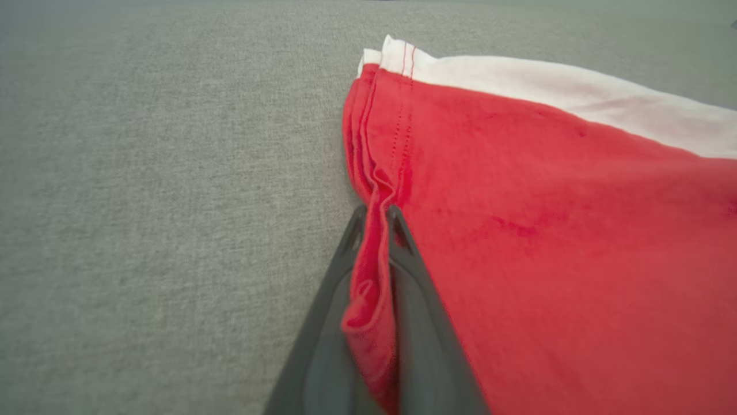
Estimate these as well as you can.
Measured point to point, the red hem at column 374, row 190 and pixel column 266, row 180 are 44 mm apart.
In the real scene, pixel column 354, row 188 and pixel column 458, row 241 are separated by 44 mm, point to point.
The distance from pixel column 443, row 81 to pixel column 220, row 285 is 128 mm.
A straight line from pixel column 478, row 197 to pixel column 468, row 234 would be 17 mm long.
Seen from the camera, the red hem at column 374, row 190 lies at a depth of 102 mm.
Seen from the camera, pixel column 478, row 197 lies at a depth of 108 mm.
